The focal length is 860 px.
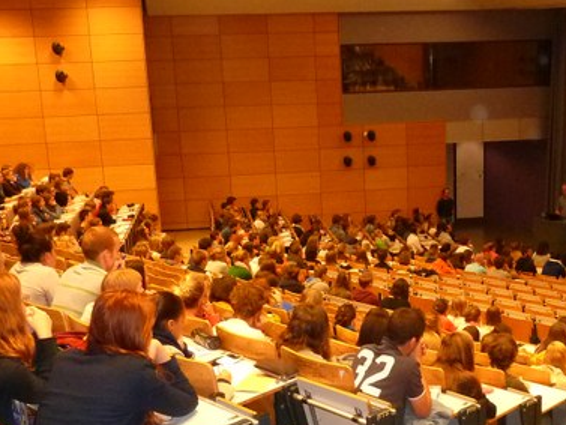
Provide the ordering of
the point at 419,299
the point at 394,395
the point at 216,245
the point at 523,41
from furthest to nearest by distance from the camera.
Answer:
the point at 523,41 → the point at 216,245 → the point at 419,299 → the point at 394,395

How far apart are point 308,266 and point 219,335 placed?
239 inches

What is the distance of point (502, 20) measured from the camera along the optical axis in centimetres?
1989

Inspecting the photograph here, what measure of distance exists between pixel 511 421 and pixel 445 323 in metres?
2.24

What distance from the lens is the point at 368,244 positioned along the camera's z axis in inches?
612

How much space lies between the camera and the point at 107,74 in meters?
17.2

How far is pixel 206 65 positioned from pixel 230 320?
46.0 ft

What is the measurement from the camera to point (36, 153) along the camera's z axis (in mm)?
17150

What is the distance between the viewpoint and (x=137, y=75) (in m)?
17.3

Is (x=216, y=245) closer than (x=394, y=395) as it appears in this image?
No

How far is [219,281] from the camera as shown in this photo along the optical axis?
778 cm

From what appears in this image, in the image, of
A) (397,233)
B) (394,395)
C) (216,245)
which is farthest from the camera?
(397,233)

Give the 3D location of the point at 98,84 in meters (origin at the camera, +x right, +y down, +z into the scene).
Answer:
(-3.45, -2.38, 17.17)

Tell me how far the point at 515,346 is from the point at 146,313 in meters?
4.09

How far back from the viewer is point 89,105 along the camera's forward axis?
1717cm

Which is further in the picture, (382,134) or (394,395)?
(382,134)

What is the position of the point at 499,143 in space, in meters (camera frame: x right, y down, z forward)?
(5.59, -1.79, 22.13)

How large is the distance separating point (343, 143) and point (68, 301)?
14.4 m

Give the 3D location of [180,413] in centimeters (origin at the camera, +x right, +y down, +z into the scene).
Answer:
(-38, 75, 324)

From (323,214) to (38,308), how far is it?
15280 mm

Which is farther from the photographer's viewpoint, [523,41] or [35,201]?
[523,41]

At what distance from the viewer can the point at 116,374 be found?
307 centimetres

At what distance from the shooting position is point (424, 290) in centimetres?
1126
